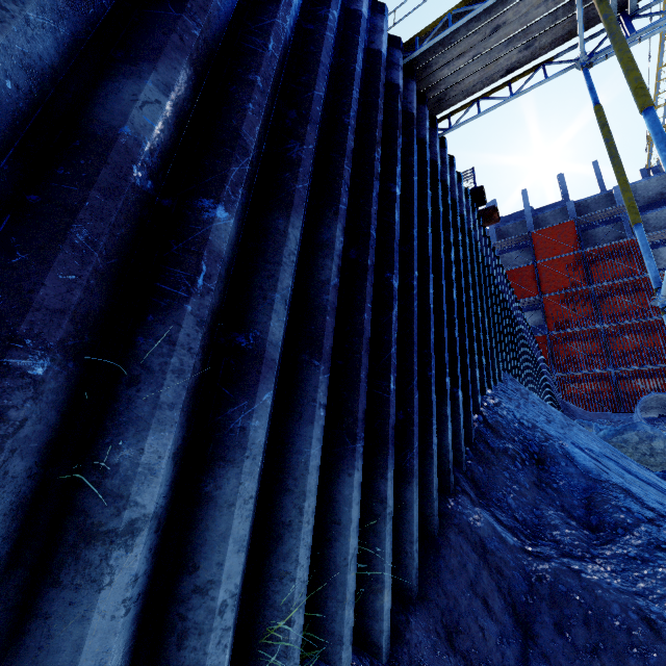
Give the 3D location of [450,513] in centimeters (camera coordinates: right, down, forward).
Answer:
(124, 191, 353)

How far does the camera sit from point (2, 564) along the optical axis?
104 centimetres

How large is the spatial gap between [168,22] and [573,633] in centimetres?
492

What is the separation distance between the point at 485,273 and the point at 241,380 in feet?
24.3

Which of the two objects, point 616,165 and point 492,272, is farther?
point 492,272

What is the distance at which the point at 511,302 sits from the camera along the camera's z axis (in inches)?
420

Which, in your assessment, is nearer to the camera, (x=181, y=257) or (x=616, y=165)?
(x=181, y=257)

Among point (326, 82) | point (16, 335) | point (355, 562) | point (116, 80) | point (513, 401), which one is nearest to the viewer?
point (16, 335)

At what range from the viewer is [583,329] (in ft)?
97.1

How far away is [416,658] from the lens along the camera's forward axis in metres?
2.35

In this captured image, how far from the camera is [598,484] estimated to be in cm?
429

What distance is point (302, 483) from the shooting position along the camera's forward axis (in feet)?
6.51

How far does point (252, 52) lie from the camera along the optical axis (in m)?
2.34

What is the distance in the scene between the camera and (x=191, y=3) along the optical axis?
189cm

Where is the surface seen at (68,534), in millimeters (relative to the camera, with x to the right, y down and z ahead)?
(-927, 705, 1166)

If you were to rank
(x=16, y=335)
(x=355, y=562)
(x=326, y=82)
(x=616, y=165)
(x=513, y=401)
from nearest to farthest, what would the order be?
(x=16, y=335)
(x=355, y=562)
(x=326, y=82)
(x=616, y=165)
(x=513, y=401)

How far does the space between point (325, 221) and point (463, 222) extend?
5.12 metres

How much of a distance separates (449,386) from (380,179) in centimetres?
273

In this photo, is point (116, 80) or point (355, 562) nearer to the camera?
point (116, 80)

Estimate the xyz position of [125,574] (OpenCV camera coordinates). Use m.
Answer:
(-0.74, 0.86, 1.19)

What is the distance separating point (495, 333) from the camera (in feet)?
25.0

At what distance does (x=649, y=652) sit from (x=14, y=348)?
415 centimetres

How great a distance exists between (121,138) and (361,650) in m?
3.31
